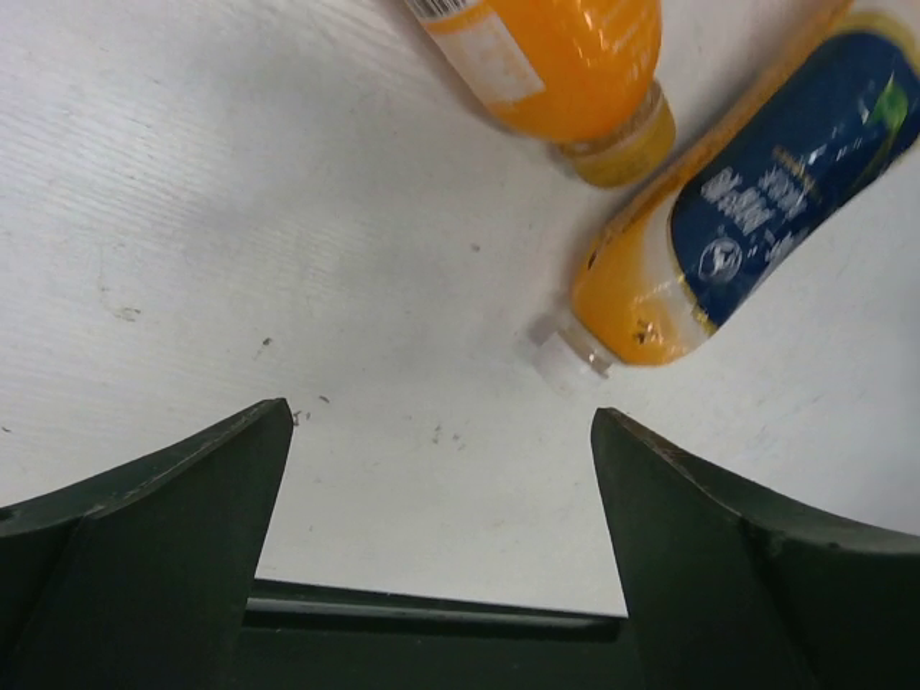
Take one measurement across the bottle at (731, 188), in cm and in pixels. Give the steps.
True size ≈ 5.5 cm
Edges: (691, 149), (793, 248)
Size in the image = √((793 - 691)² + (248 - 149)²) = 142 px
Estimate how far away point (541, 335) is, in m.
0.273
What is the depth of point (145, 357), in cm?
22.9
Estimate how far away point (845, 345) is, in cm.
33.2
